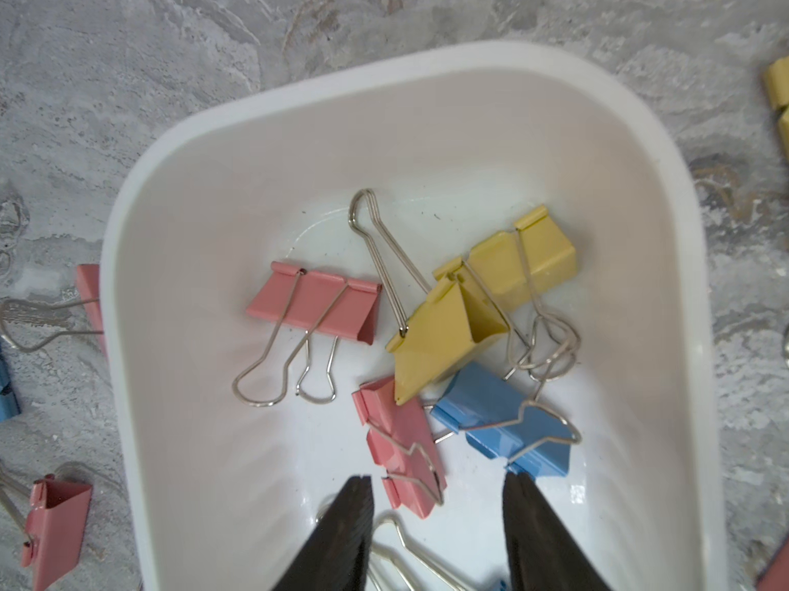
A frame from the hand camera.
What would you say the width of the blue clip at pixel (526,433) is?
(A) 1 cm
(B) 12 cm
(C) 6 cm
(D) 3 cm
=> D
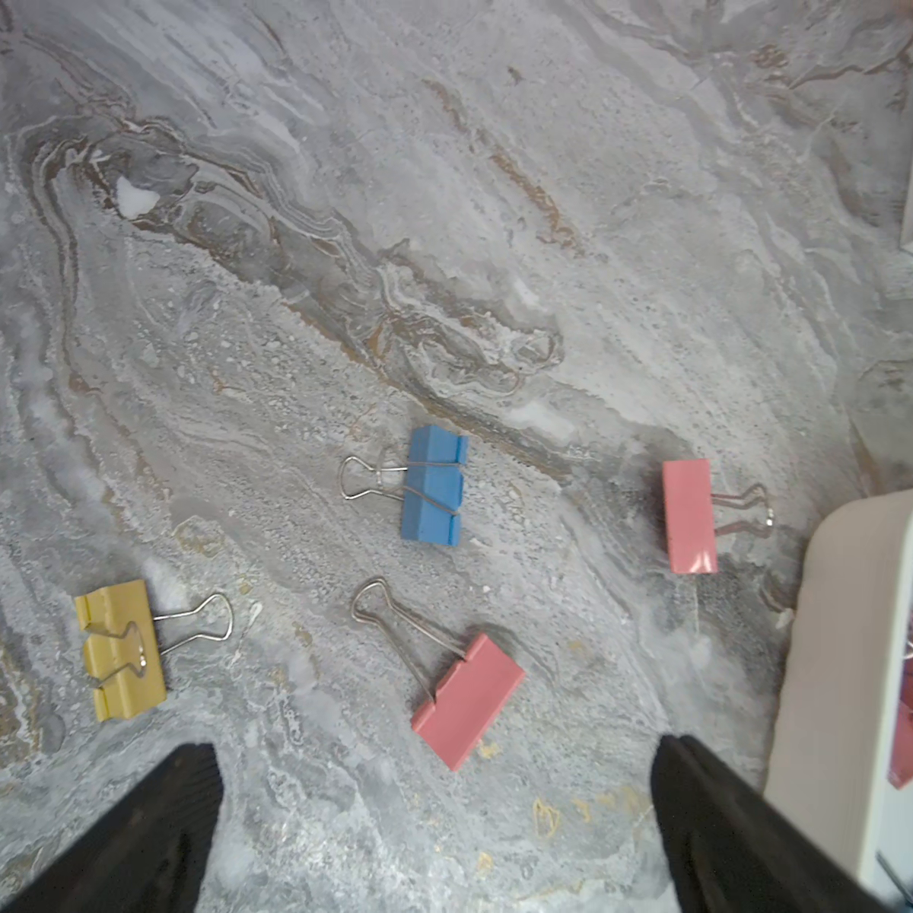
What would you say the width of the yellow clip at pixel (122,648) is?
(A) 6 cm
(B) 11 cm
(C) 3 cm
=> C
